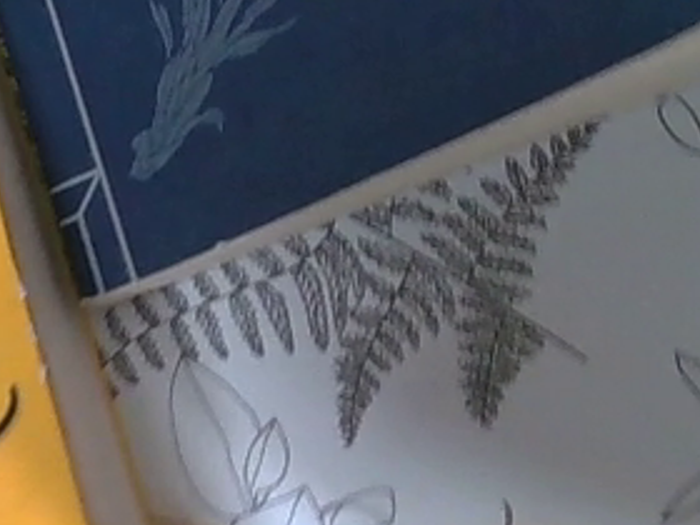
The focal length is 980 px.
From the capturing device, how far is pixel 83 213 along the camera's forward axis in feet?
0.48

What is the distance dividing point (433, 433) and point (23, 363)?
0.194 feet

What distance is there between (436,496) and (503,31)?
64 mm

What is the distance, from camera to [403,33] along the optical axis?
134 millimetres

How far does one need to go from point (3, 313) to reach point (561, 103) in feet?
0.26

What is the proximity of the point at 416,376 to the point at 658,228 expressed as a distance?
3.8 centimetres

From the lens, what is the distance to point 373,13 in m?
0.14

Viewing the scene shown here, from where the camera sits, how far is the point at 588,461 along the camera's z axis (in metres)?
0.14

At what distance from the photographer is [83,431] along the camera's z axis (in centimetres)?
13.6

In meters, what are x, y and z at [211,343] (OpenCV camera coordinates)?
(-0.022, 0.013, 0.150)

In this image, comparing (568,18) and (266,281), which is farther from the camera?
(266,281)

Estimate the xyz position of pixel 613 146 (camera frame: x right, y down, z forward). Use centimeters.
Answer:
(3.6, -1.6, 14.4)

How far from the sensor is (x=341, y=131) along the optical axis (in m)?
0.14

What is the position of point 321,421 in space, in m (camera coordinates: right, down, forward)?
(-0.004, 0.024, 0.145)

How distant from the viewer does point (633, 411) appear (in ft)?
0.46

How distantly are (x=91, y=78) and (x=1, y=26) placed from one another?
0.064 ft

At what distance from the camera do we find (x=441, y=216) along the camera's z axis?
14.6 centimetres

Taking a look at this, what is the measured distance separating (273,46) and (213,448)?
0.198 feet

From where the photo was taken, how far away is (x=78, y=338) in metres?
0.15
